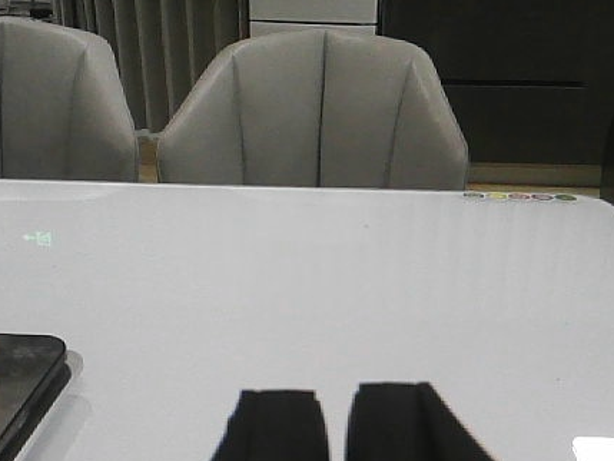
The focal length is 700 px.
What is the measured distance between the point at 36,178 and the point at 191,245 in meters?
0.582

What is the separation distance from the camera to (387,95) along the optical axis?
1.118 m

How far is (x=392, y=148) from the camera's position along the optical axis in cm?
111.4

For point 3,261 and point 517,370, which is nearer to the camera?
point 517,370

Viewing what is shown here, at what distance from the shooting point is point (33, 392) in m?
0.402

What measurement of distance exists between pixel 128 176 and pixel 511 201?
572mm

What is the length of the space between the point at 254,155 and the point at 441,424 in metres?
1.070

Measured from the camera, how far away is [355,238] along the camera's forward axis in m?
0.733

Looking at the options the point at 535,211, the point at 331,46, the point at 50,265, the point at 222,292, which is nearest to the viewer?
the point at 222,292

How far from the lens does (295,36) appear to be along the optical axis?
1.176 metres

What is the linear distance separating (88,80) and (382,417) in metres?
1.106

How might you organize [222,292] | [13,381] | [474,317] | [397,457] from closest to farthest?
[397,457]
[13,381]
[474,317]
[222,292]

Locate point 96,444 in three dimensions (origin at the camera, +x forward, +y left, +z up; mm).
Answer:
(417, 124, -126)

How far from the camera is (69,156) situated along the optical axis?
114.5 cm

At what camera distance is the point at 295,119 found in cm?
116.5

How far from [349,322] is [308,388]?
0.099 meters

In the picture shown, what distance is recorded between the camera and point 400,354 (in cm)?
51.7

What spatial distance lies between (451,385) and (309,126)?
75.2cm

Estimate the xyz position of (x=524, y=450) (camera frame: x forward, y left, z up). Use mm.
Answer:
(417, -130, -131)

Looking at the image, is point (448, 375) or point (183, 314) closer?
point (448, 375)

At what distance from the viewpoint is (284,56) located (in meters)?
1.162

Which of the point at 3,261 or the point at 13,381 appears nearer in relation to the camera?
the point at 13,381

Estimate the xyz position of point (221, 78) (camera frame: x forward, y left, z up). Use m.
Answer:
(1.133, 0.137, 0.243)
